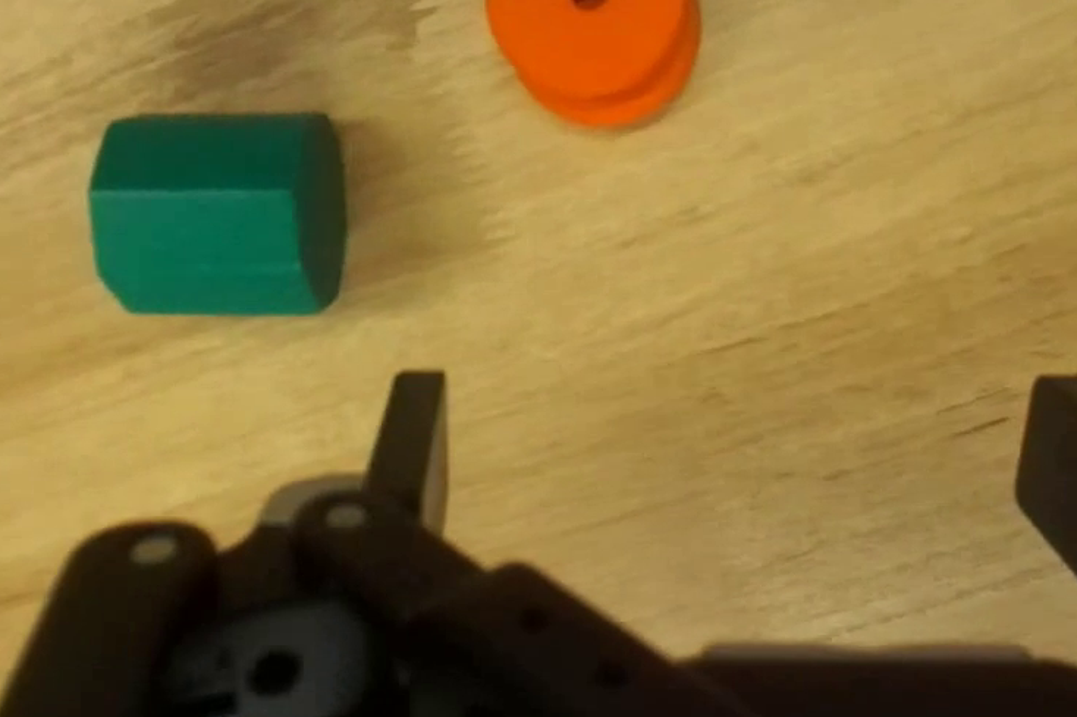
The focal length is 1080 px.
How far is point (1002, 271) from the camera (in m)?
0.220
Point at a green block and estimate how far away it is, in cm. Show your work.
Location: (219, 216)
Endpoints: (218, 115), (218, 315)
Size in the image = 315 - 115 = 200 px
Physical size: about 3.7 cm
Distance from the camera = focal length * physical size / size in the image = 1080 * 3.7 / 200 = 20.0 cm
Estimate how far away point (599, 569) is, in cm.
24.3
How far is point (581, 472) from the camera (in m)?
0.237
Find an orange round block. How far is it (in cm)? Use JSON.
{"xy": [590, 3], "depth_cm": 19.6}
